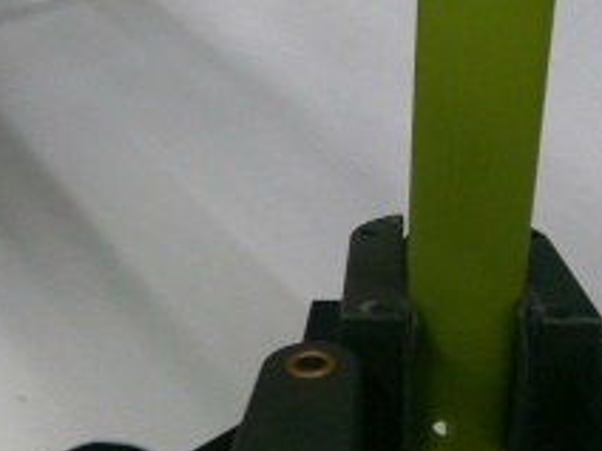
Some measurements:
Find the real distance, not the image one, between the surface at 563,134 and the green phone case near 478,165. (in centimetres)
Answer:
~19.6 cm.
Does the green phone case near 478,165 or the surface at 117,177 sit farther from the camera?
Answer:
The surface at 117,177.
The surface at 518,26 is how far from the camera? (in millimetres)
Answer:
~64 mm.
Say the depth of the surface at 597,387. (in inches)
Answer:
~2.6 in.
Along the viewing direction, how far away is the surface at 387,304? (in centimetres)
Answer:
~7.5 cm.
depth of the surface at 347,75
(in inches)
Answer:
~10.3 in.
